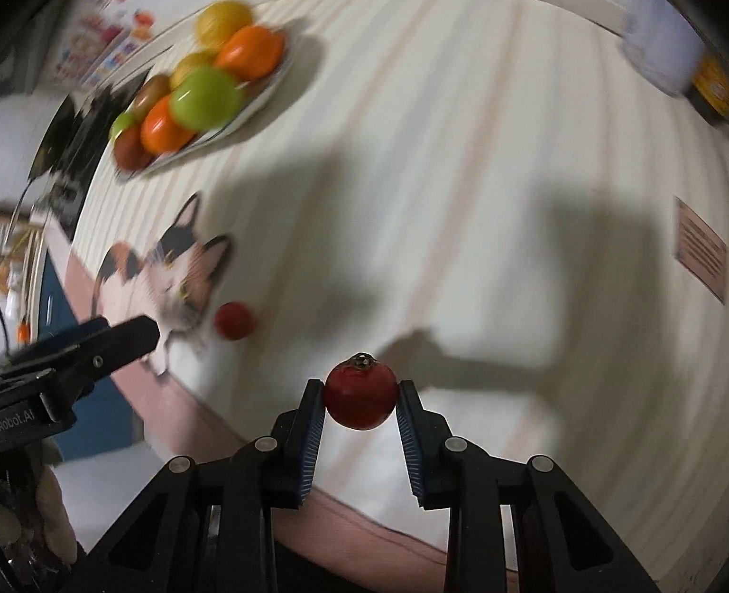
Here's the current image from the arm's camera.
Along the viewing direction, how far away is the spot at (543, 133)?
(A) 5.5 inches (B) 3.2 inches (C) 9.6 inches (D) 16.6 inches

(A) 5.5 inches

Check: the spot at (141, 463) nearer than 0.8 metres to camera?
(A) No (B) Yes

(A) No

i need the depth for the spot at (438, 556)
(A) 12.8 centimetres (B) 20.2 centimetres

(A) 12.8 centimetres

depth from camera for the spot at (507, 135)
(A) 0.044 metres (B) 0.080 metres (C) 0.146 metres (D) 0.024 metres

(C) 0.146 metres

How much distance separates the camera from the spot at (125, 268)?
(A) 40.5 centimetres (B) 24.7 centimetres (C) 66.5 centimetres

(B) 24.7 centimetres

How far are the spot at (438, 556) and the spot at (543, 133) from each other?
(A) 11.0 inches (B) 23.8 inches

(A) 11.0 inches

